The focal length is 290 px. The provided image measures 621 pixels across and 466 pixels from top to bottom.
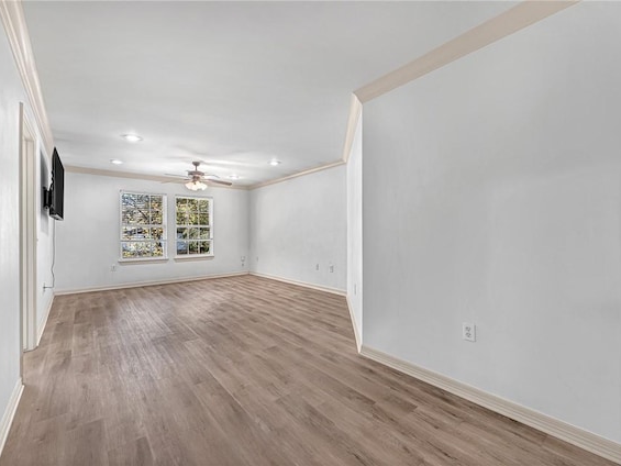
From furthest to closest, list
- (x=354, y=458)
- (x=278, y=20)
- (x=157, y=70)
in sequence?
(x=157, y=70), (x=278, y=20), (x=354, y=458)

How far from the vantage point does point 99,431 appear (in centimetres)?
170

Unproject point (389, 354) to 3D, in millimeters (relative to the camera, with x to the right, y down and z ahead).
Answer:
(686, 1058, 2582)

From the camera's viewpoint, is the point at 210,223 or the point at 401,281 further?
the point at 210,223

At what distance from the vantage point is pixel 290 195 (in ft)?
22.0

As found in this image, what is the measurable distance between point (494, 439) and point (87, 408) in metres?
2.54

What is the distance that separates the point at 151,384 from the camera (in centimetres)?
223

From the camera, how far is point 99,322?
3759 millimetres

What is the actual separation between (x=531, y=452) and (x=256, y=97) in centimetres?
327

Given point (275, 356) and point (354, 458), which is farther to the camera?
point (275, 356)

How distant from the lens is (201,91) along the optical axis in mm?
2716

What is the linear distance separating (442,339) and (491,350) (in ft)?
1.07

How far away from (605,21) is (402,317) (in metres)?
2.18

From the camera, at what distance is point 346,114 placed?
130 inches

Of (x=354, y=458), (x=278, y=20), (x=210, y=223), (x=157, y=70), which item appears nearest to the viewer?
(x=354, y=458)

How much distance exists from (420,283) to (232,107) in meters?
2.52

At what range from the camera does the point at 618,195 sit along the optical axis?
1.56 meters

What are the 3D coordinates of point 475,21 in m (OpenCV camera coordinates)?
(1.04, -1.34, 1.88)

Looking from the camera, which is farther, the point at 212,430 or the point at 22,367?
the point at 22,367

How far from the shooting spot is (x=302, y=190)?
6.38 meters

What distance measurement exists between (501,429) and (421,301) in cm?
89

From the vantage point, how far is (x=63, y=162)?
16.9 ft

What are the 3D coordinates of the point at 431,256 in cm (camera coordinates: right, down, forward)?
(94, 18, 231)
